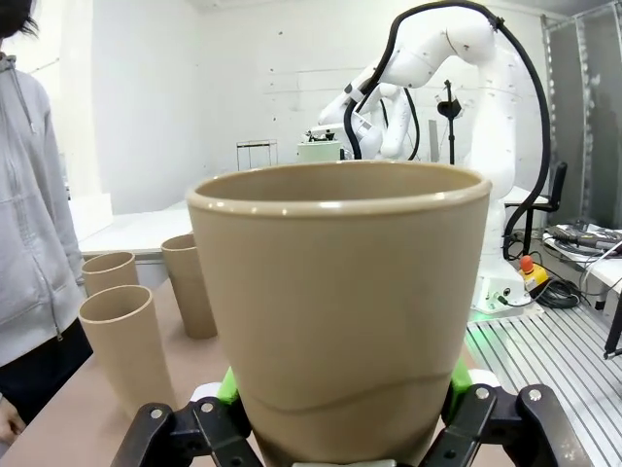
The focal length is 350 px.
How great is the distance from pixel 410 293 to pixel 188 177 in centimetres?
319.4

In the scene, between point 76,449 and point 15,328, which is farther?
point 15,328

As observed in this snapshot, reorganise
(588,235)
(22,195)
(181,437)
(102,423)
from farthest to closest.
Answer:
(588,235) > (22,195) > (102,423) > (181,437)

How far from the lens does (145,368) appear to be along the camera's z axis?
325mm

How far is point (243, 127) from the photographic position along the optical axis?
135.52 inches

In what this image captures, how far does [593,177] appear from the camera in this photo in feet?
9.22

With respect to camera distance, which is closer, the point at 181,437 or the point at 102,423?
the point at 181,437

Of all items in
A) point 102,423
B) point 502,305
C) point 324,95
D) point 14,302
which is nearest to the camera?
point 102,423

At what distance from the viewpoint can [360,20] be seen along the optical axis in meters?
3.11

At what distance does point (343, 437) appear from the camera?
78mm

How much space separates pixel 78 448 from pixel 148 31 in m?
2.78

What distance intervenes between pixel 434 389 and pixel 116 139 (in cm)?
229.1

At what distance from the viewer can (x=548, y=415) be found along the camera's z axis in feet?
0.23

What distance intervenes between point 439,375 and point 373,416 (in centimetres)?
2.0

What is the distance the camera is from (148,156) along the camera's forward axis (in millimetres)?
2294

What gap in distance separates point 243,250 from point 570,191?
4.32m

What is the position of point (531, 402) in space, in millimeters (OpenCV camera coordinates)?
(61, 45, 77)

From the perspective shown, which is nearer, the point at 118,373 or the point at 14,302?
the point at 118,373

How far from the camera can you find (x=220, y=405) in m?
0.09

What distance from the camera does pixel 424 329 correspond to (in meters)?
0.07

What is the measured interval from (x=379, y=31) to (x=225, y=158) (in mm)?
2078

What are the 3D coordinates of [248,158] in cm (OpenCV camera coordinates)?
(-41.3, -53.2, 221.5)

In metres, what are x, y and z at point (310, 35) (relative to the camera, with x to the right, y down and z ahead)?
(-0.017, -2.075, 3.166)
